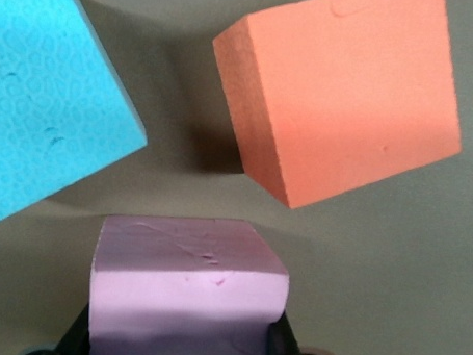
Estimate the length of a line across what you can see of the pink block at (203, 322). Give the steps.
Physical size ≈ 6.0 cm
Opposite edges: (89, 322), (271, 322)
Size in the image = 271 − 89 = 182 px
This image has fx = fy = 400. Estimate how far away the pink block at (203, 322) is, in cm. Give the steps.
Depth = focal length × physical size ÷ size in the image = 400 × 6.0 ÷ 182 = 13.2 cm
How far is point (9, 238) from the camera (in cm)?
17.3
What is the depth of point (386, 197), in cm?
20.0
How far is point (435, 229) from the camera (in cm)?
20.9
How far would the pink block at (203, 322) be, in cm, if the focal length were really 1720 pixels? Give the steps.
Depth = focal length × physical size ÷ size in the image = 1720 × 6.0 ÷ 182 = 56.7 cm
